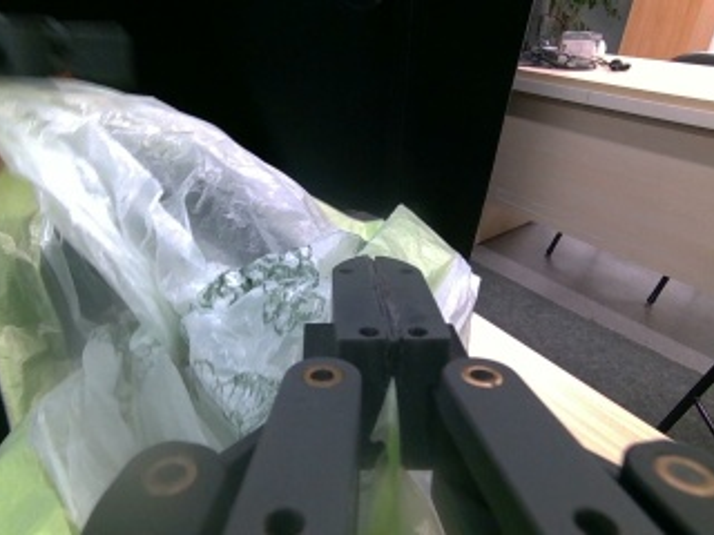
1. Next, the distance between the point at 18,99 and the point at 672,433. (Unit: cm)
It's about 154.2 cm.
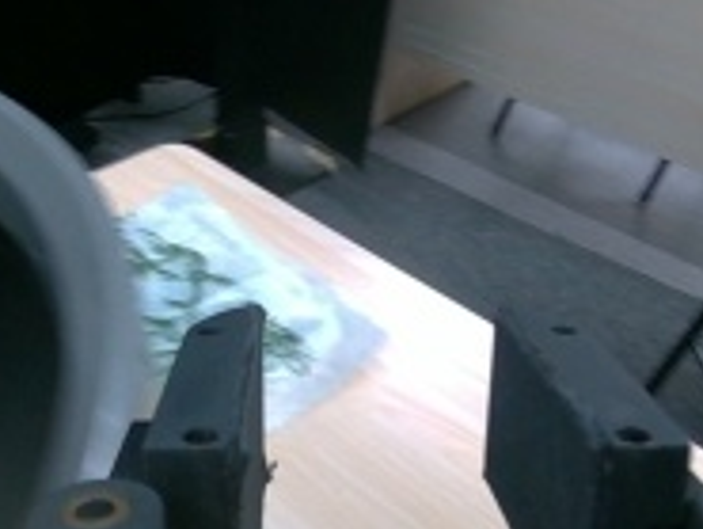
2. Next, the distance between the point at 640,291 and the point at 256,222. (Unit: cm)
It's about 123.1 cm.
